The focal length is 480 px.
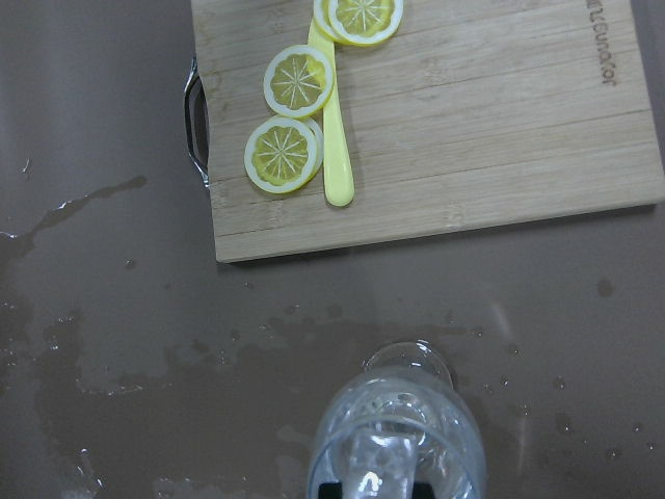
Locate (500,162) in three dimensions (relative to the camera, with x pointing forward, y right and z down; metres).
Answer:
(0.347, 0.120, -0.062)

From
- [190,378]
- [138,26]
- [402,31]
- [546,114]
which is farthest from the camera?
[138,26]

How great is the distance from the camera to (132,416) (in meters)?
0.402

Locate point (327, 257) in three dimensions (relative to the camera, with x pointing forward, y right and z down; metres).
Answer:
(0.382, -0.005, 0.007)

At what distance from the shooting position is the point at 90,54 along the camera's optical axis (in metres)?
0.436

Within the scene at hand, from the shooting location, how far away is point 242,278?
39.4 centimetres

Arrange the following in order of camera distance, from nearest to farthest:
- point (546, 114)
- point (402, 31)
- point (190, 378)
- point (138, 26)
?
point (546, 114) < point (402, 31) < point (190, 378) < point (138, 26)

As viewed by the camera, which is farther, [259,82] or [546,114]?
[259,82]

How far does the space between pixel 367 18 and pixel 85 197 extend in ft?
0.931

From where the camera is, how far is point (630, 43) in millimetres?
337

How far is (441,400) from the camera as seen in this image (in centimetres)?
22.6

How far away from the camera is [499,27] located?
1.164 ft

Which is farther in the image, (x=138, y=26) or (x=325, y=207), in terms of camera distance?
(x=138, y=26)

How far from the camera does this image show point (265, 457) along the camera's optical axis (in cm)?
37.9

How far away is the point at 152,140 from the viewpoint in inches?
16.45

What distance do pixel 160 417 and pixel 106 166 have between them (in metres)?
0.221

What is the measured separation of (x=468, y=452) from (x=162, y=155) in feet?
1.104

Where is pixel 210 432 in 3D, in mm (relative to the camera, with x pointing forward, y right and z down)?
(389, -100, 150)

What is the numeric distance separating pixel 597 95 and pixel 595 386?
0.675 feet

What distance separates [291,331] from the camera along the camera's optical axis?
0.383 m

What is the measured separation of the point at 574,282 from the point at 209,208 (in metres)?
0.290

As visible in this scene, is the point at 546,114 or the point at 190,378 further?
the point at 190,378

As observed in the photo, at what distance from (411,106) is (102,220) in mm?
281
